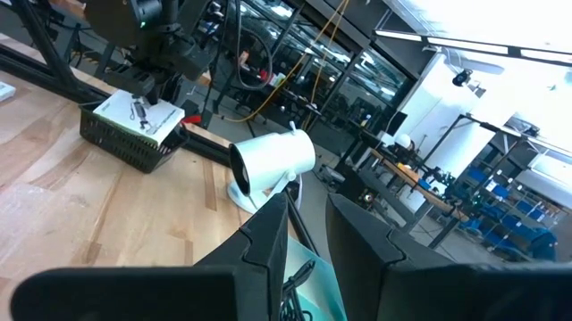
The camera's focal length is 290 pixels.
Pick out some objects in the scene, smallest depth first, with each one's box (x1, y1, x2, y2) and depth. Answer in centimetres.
- black plastic basket: [80, 106, 189, 173]; 48.2 cm
- white desk lamp: [227, 122, 315, 214]; 53.6 cm
- white helmet: [395, 134, 411, 148]; 347.6 cm

